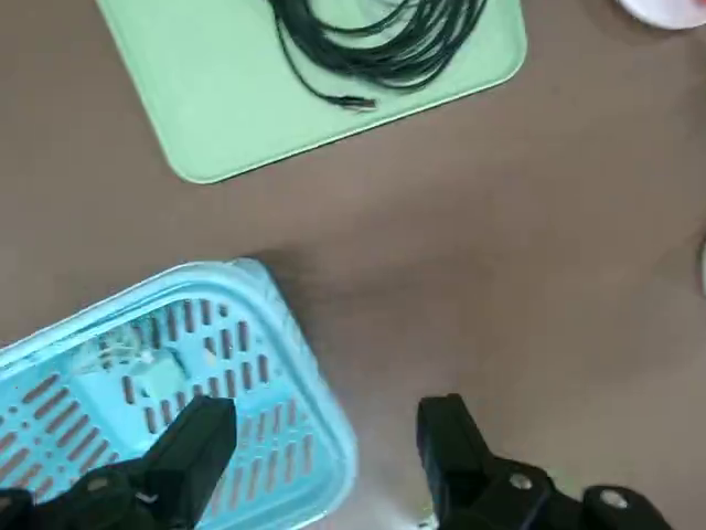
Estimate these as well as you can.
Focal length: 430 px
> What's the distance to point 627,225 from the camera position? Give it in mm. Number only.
492
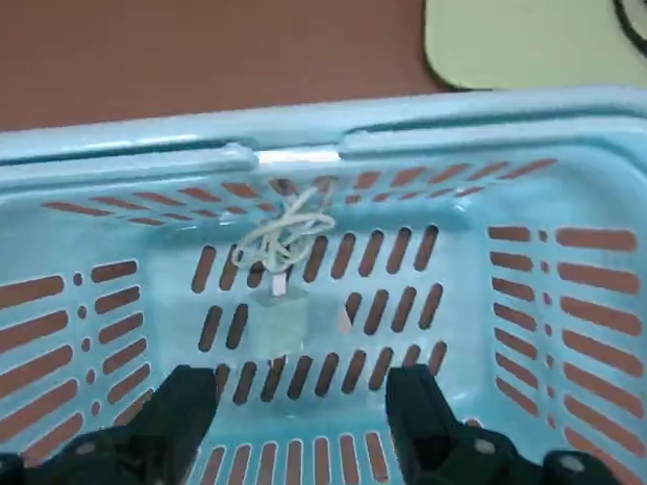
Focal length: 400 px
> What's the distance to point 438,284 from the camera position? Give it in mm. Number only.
322
